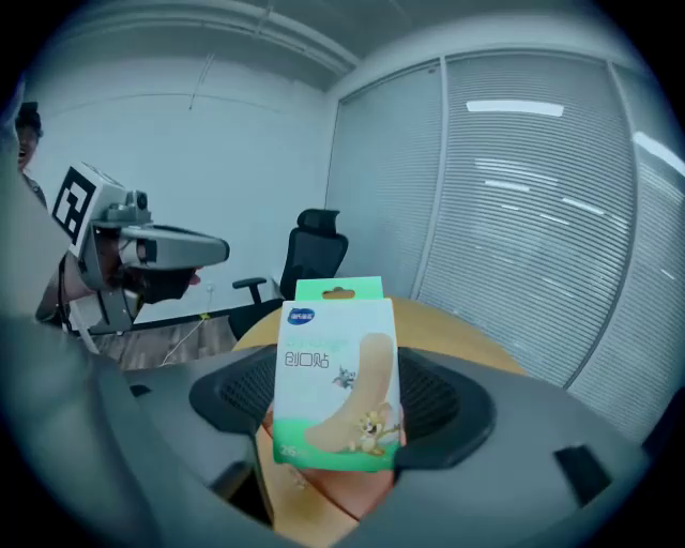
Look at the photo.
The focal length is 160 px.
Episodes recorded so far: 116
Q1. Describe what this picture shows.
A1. A gripper holds up a cartoon-decorated packet in a room with a chair, large glass panels with blinds, and a person with another gripper device at the left.

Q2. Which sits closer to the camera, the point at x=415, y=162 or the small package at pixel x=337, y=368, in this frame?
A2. Of the point at x=415, y=162 and the small package at pixel x=337, y=368, the one in front from the camera's view is the small package at pixel x=337, y=368.

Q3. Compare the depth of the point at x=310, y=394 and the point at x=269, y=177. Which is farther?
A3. Of the point at x=310, y=394 and the point at x=269, y=177, the more distant from the viewpoint is the point at x=269, y=177.

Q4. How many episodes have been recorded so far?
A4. So far, 116 episodes have been recorded.

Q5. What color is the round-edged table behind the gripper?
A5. The table is a tan, wood-like color.

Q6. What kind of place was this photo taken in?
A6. An office room

